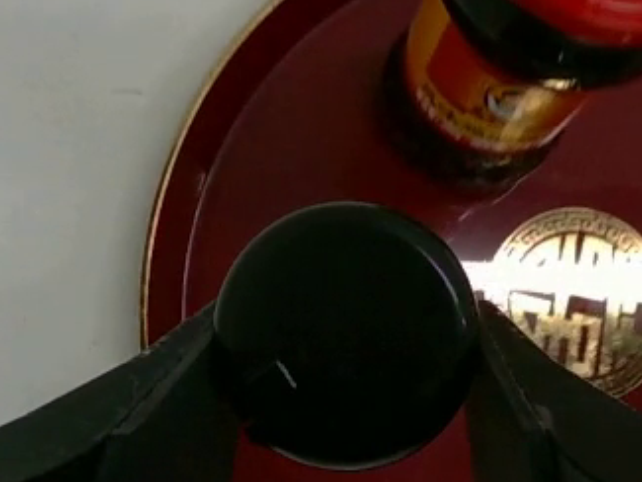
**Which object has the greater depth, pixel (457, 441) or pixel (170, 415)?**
Comparing pixel (170, 415) and pixel (457, 441), the more distant object is pixel (457, 441).

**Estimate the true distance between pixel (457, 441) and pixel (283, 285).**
Pixel (457, 441) and pixel (283, 285) sit about 15.9 cm from each other.

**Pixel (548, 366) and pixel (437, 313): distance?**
Between pixel (548, 366) and pixel (437, 313), the distance is 2.1 cm.

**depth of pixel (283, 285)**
Pixel (283, 285) appears at a camera distance of 12.3 cm.

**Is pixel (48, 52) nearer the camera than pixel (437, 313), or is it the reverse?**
Between pixel (48, 52) and pixel (437, 313), the one that comes first in depth is pixel (437, 313).

